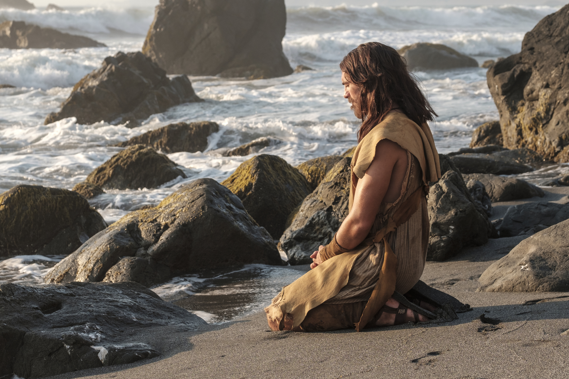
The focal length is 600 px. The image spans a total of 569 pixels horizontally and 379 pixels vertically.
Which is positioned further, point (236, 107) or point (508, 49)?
point (508, 49)

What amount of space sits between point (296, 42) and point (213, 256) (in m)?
30.7

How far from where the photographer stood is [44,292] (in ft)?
11.9

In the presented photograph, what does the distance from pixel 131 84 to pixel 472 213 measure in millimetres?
13716

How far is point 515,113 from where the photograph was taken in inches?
437

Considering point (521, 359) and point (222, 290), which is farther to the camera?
point (222, 290)

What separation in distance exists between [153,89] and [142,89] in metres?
0.39

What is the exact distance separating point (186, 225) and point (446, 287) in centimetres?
243

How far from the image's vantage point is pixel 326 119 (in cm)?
1539

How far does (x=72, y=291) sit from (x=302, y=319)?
1583 millimetres

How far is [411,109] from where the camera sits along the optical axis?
9.72 feet

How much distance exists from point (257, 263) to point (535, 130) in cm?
709

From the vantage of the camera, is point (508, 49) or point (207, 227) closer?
point (207, 227)

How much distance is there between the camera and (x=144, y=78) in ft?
57.7

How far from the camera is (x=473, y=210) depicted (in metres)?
5.16

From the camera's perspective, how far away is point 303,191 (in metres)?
7.56

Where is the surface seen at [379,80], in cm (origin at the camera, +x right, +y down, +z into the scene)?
(47, -53, 295)

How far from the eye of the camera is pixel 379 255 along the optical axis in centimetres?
297

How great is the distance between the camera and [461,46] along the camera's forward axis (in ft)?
118

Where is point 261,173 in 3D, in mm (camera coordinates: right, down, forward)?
(-271, -195, 7133)

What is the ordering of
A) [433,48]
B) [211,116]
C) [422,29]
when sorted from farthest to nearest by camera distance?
[422,29] → [433,48] → [211,116]

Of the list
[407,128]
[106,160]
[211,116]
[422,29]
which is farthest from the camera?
[422,29]

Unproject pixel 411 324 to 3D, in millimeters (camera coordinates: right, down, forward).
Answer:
(623, 662, 2974)
